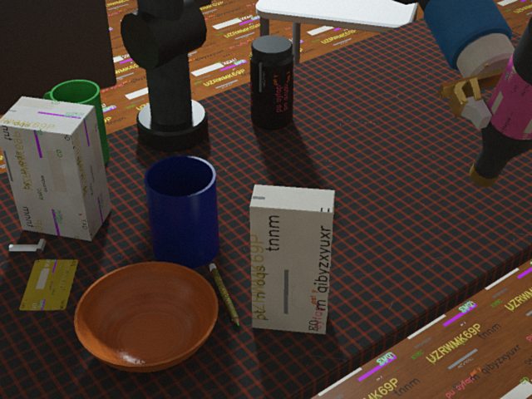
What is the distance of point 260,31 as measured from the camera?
2203 millimetres

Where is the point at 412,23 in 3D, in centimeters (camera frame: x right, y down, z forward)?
(28.4, -34.0, 149.0)

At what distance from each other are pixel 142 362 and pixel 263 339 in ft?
0.446

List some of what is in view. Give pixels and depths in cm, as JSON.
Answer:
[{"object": "card", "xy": [49, 285], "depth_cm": 93.0}, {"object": "bottle", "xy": [508, 115], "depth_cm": 70.7}]

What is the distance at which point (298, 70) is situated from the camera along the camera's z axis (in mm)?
1347

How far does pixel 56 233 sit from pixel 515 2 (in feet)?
9.132

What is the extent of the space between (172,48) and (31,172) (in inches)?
10.28

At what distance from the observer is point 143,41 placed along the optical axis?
1.053 m

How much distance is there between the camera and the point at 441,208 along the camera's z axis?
1044 mm

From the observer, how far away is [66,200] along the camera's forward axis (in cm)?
96.0

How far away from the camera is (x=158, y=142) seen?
1.140 meters

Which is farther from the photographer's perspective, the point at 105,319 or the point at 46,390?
the point at 105,319

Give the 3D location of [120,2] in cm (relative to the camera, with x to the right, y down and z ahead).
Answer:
(-62.5, -84.6, 329.7)

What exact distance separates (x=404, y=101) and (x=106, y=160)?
0.490 m

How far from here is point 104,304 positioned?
0.874m

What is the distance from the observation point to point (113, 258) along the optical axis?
3.175 ft

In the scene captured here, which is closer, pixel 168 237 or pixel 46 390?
pixel 46 390

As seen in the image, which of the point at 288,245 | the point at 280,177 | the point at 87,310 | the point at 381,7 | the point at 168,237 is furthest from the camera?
the point at 381,7
